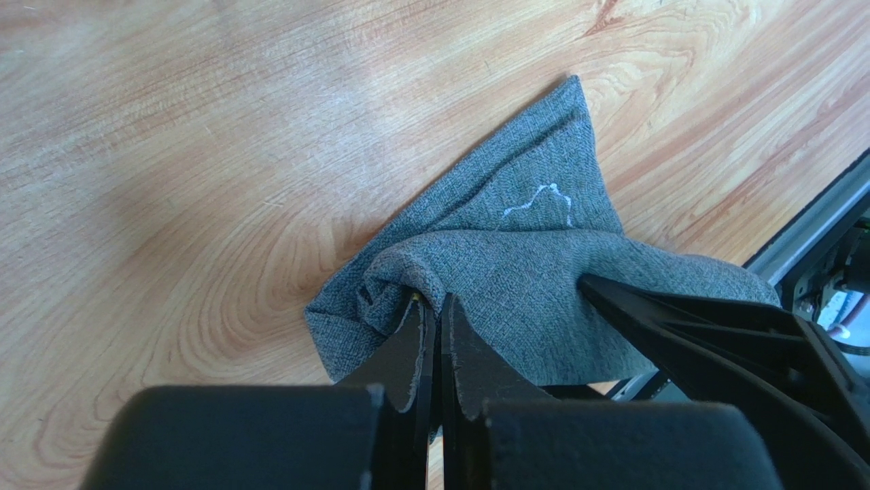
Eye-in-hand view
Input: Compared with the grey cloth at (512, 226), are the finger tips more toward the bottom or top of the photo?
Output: Bottom.
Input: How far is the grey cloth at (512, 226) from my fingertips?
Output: Roughly 54 millimetres.
